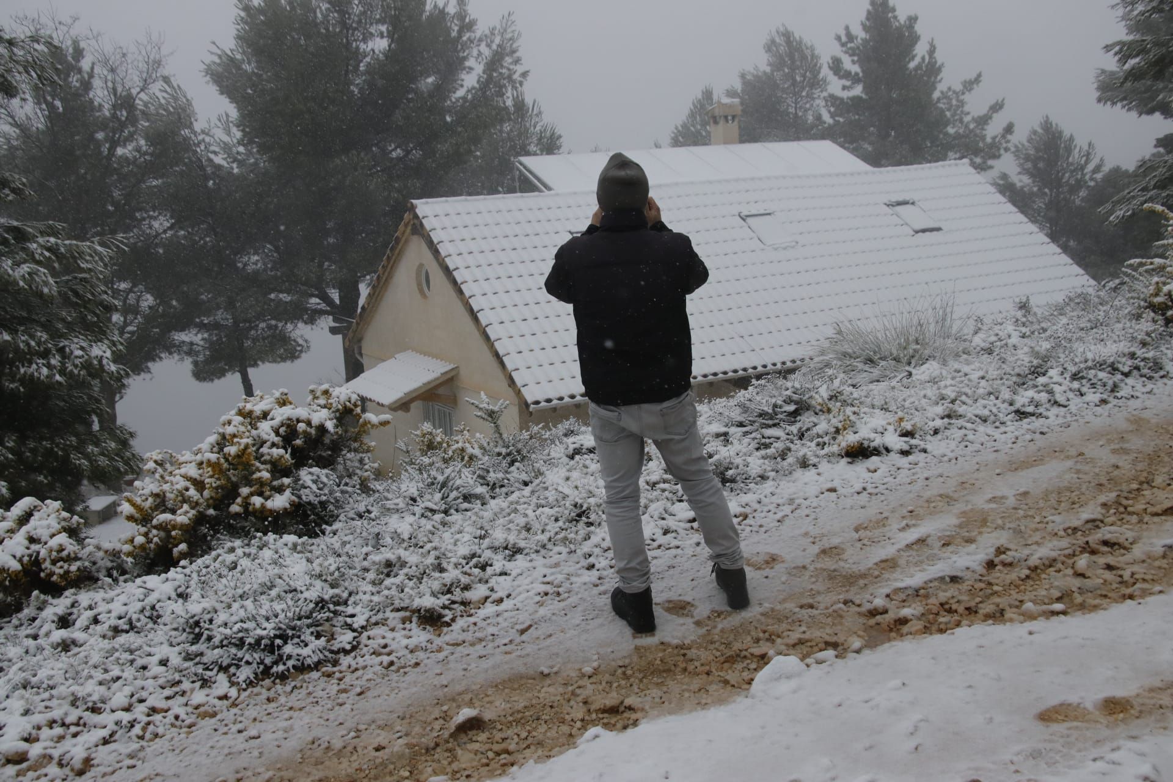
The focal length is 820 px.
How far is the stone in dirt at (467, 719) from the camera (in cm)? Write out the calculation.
Edges: (448, 729), (485, 720)
Actual size ≈ 14.0 cm
Apparent size = √((485 − 448)² + (729 − 720)²) = 38 px
Distance from the camera = focal length × actual size ÷ apparent size = 820 × 14.0 ÷ 38 = 302.1 cm
